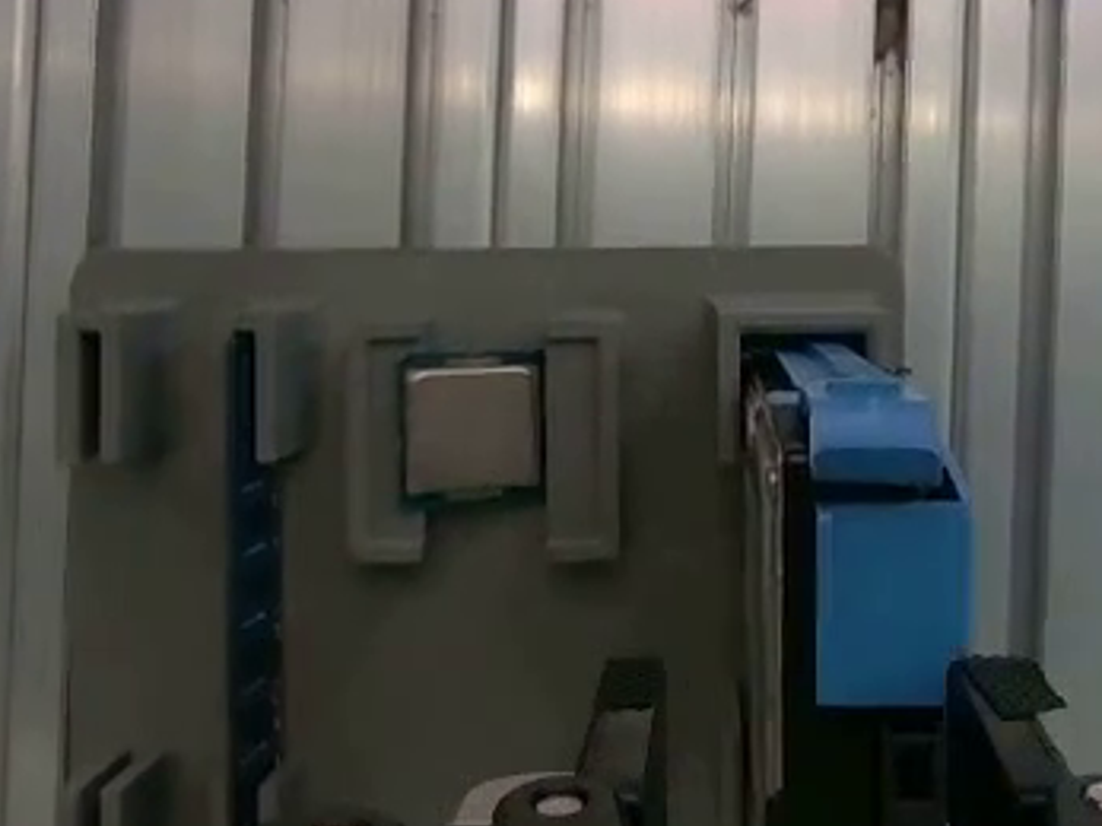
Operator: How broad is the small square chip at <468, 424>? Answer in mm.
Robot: about 32 millimeters
